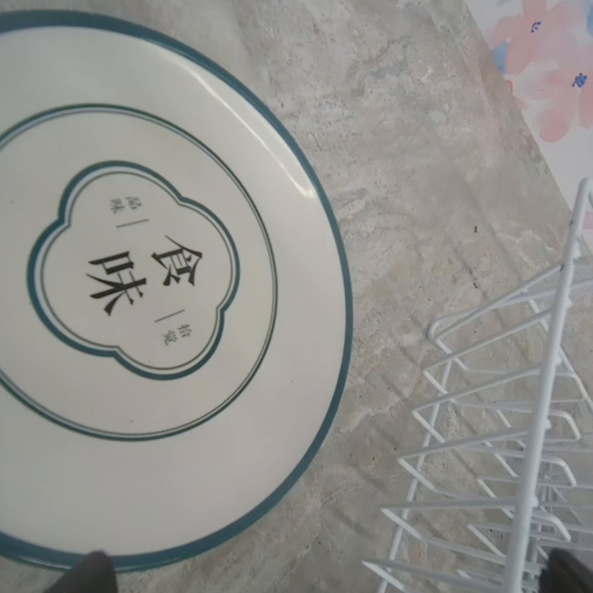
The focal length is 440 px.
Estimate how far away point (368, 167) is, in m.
0.283
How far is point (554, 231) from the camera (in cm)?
48.8
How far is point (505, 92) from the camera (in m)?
0.447
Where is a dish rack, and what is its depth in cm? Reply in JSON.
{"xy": [532, 477], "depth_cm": 13.8}
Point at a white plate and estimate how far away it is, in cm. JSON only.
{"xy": [75, 286], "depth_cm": 15.4}
